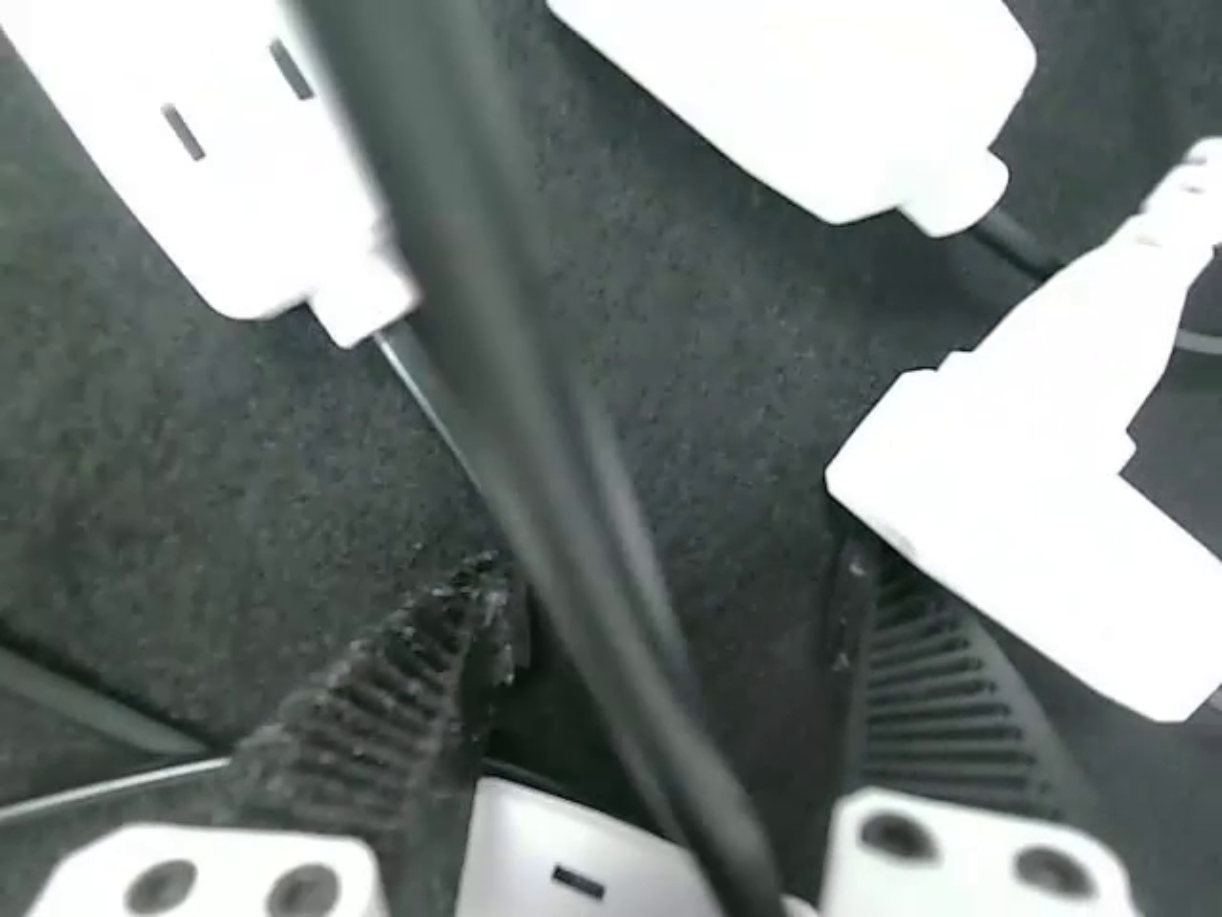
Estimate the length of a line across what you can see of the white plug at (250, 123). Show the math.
True size ≈ 2.3 cm
Edges: (130, 207), (323, 73)
Apparent size = sqrt((323 - 130)^2 + (207 - 73)^2) = 235 px
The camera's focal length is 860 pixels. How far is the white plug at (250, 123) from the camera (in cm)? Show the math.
Depth = focal length * true size / apparent size = 860 * 2.3 / 235 = 8.4 cm
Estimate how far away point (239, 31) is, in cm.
8.4
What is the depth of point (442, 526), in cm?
11.0
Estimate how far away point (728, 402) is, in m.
0.119
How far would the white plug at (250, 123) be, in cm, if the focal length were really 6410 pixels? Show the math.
Depth = focal length * true size / apparent size = 6410 * 2.3 / 235 = 62.7 cm
